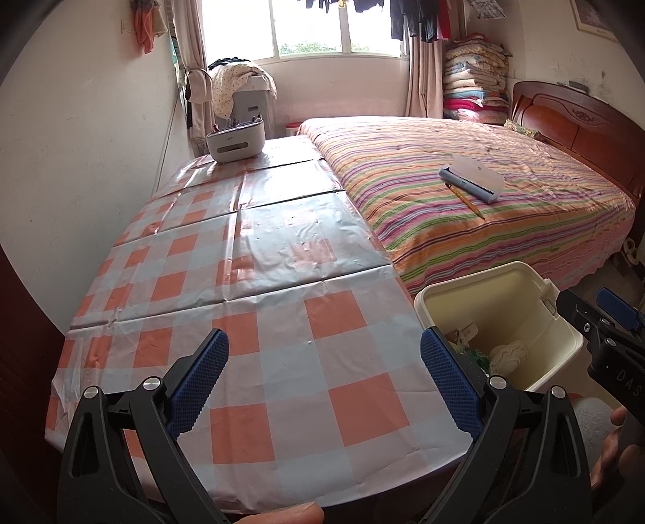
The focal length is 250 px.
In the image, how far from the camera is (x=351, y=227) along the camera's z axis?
0.388 metres

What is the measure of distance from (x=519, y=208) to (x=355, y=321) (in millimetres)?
459

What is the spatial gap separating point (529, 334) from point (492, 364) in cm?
8.0

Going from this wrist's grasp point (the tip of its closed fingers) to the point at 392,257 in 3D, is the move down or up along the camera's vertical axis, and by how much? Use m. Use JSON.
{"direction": "up", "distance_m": 0.047}

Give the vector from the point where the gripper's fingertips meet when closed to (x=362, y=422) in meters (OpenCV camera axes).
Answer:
(0.032, 0.094, 0.043)

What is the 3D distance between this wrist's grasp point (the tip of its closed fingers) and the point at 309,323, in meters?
0.131

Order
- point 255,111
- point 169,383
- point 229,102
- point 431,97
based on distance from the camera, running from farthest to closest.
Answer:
point 431,97, point 255,111, point 229,102, point 169,383

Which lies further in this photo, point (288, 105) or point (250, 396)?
point (288, 105)

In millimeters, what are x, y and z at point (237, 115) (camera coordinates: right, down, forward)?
(-727, -1264, 1727)

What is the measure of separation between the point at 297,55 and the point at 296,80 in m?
0.298

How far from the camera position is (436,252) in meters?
0.364

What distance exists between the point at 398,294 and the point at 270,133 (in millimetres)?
2142

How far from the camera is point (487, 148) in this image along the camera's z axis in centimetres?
78.0

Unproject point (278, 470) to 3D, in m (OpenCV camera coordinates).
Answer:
(-0.036, 0.161, 0.143)

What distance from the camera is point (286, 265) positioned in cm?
33.2

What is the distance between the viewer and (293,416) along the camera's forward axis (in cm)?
18.1

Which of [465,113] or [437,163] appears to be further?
[465,113]

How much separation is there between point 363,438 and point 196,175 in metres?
0.845

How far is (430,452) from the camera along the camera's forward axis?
14.2 centimetres

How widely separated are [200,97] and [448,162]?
4.989 feet

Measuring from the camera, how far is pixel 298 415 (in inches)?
7.15

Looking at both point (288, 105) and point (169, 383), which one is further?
point (288, 105)

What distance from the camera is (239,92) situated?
5.263 feet

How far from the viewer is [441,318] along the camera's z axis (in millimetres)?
296

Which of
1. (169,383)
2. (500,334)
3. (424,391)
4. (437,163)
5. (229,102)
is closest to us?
(169,383)

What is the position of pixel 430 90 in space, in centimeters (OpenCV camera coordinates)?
(117.8, -192.6, 204.4)

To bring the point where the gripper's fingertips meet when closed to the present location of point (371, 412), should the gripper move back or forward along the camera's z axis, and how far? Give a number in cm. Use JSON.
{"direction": "forward", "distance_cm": 4.8}
